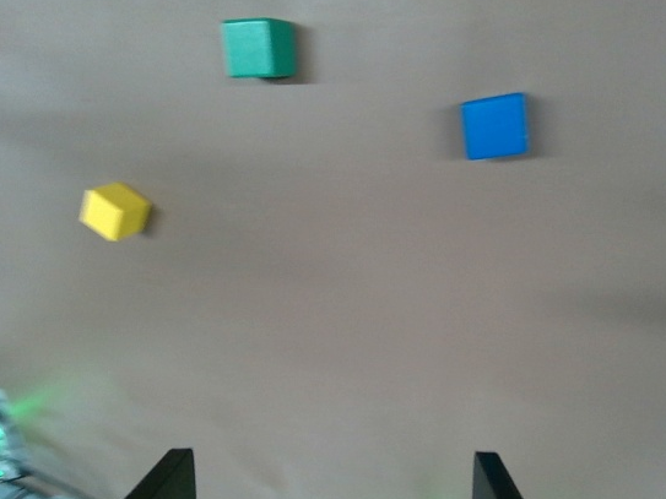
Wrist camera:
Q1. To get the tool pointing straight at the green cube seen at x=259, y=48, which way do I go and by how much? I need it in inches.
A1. 3.6 inches to the left and 9.9 inches up

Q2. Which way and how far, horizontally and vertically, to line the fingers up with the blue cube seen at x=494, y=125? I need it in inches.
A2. 4.7 inches to the right and 6.8 inches up

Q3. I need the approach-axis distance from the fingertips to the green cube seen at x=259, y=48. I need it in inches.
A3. 12.1 inches

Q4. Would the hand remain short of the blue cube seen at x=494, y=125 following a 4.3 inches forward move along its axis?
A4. Yes

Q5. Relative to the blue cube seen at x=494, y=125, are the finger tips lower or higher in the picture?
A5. Lower

